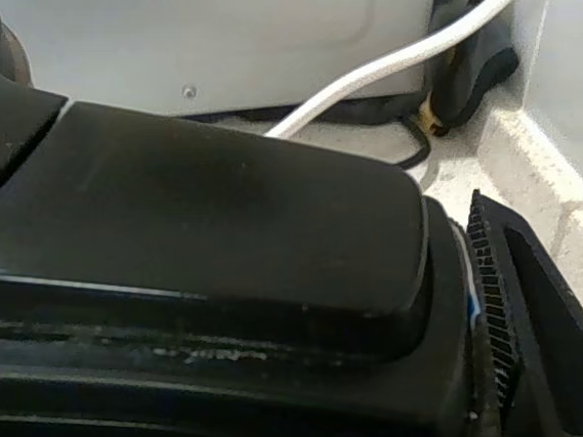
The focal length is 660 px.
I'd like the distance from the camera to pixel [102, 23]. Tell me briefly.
That's 39.3 centimeters.

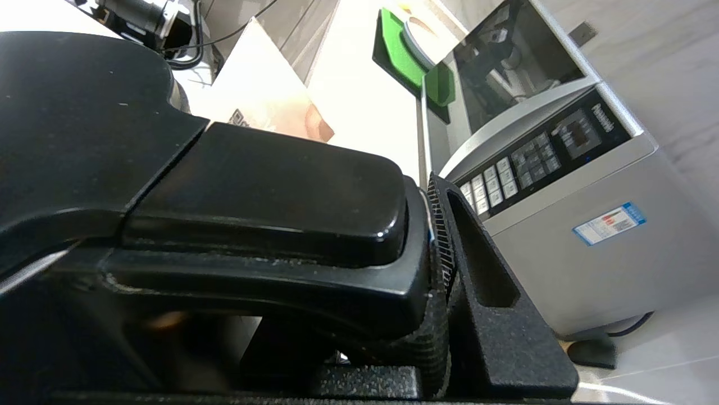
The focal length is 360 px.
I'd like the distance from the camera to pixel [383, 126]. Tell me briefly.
That's 72.9 centimeters.

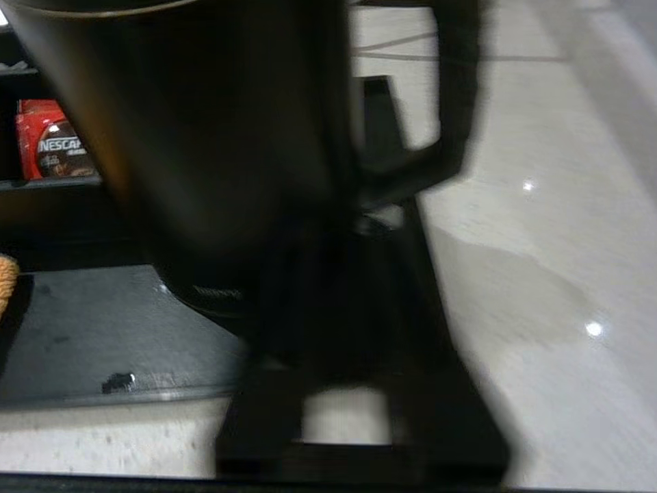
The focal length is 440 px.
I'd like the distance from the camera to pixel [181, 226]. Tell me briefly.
That's 19.6 centimeters.

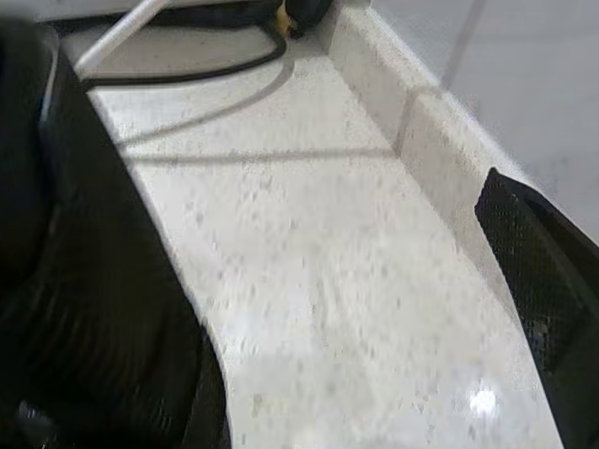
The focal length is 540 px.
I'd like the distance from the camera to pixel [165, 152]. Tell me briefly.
That's 31.0 centimeters.

